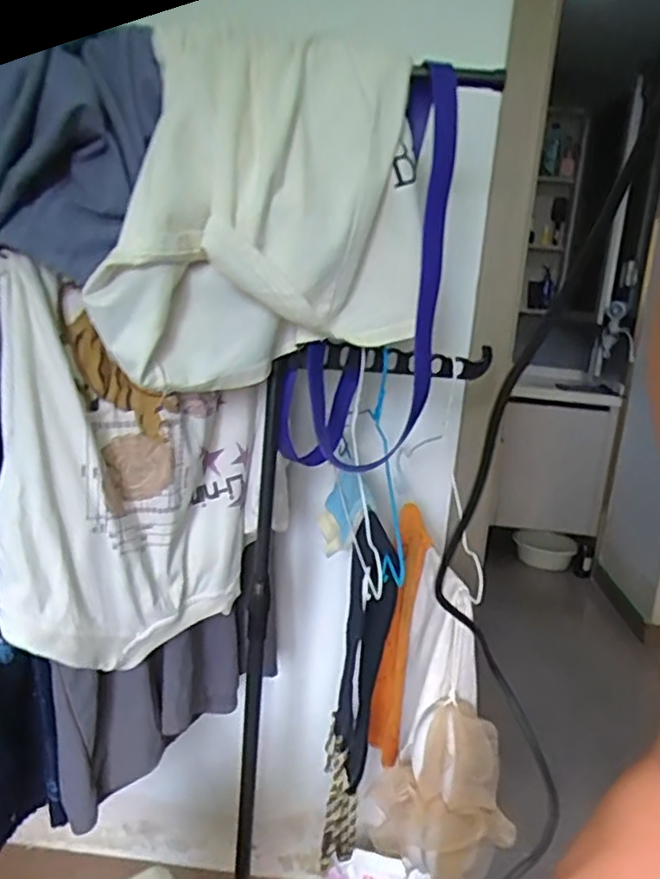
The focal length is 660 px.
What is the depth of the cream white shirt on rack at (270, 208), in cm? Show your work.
Endpoints: (221, 28), (221, 391)
Actual size: about 38.6 cm
Size in pixels = 391 - 28 = 363 px
Distance = focal length * actual size / size in pixels = 660 * 38.6 / 363 = 70.2 cm
